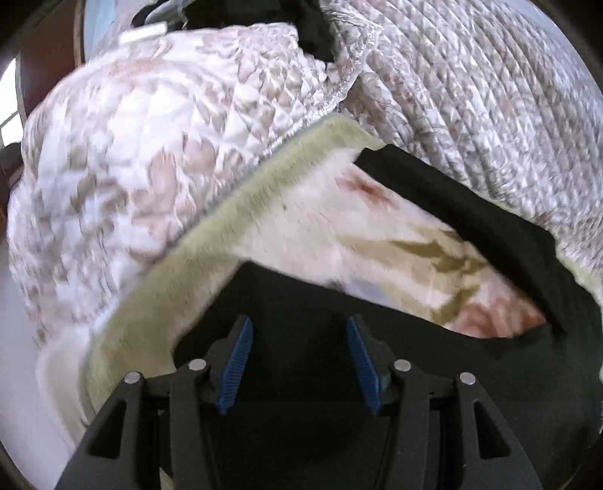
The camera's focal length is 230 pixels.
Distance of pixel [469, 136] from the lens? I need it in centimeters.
Approximately 26.8 cm.
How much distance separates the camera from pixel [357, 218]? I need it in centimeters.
Approximately 19.1 cm.
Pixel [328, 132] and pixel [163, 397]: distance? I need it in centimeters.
Approximately 32.0 cm.
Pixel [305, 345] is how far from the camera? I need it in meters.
Approximately 0.120 m.
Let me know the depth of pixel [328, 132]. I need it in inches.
Approximately 10.9 in.
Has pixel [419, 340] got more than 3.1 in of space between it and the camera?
Yes.
